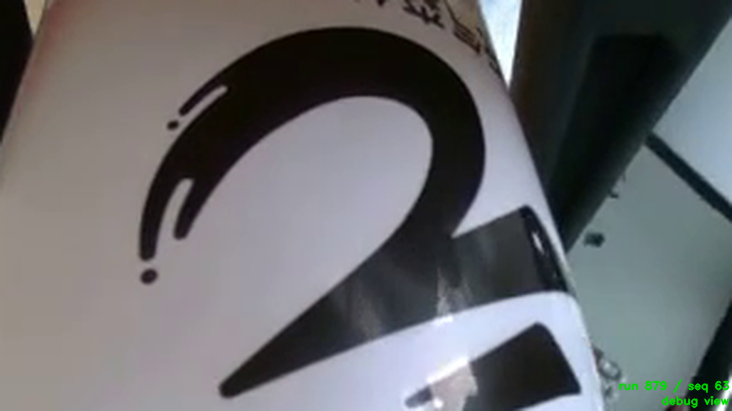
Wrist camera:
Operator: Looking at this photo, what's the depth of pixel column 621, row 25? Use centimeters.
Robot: 8.2
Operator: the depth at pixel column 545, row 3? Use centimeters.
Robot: 9.1
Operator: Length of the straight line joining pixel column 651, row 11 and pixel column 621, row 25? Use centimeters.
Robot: 0.3
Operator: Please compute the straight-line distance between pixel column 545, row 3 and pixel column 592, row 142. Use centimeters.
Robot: 1.7
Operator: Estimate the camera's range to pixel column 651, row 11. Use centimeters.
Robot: 8.0
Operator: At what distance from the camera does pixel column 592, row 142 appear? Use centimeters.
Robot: 9.6
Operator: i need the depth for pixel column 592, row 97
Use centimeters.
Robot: 9.2
